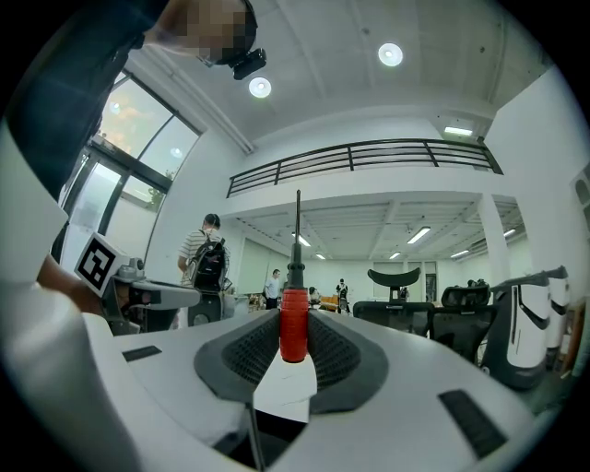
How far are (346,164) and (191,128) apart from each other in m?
3.825

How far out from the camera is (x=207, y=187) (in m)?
2.945

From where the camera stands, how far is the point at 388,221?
256.7cm

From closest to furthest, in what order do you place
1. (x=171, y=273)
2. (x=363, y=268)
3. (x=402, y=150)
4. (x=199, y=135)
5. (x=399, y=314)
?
1. (x=399, y=314)
2. (x=402, y=150)
3. (x=171, y=273)
4. (x=199, y=135)
5. (x=363, y=268)

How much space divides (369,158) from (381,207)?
978 millimetres

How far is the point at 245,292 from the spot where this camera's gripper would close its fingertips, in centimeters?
499.0

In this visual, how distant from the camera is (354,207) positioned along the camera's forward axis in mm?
2613

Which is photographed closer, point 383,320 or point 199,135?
point 383,320

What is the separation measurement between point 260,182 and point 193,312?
2.809 m

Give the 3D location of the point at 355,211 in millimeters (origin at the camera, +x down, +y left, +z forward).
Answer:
(-580, -1247, 2739)

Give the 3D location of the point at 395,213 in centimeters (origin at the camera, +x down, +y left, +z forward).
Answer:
(-48.2, -184.1, 223.8)

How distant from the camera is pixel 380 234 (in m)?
3.306

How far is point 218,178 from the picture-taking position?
3.190m

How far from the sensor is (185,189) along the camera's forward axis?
8.148ft

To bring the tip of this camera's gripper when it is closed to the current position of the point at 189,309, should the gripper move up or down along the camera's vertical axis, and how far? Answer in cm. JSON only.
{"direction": "down", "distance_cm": 56.5}

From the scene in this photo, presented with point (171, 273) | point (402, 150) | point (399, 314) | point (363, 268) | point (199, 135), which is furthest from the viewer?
point (363, 268)

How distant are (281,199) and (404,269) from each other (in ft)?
19.846

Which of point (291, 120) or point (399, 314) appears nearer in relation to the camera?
point (399, 314)

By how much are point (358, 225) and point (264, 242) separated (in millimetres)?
3180

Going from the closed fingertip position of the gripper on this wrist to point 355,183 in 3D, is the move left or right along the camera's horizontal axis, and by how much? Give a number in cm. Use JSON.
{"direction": "right", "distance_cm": 91.3}

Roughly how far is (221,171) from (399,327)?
437.4 cm

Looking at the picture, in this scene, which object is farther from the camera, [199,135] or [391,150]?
[199,135]

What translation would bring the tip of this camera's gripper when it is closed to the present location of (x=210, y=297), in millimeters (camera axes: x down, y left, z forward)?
(488, 784, 1023)

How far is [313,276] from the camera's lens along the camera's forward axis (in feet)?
21.763

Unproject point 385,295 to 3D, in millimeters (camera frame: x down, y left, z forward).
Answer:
(2417, -3890, 5157)

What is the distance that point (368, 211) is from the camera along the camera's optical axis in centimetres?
267.0

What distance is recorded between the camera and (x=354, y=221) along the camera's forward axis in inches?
123.39
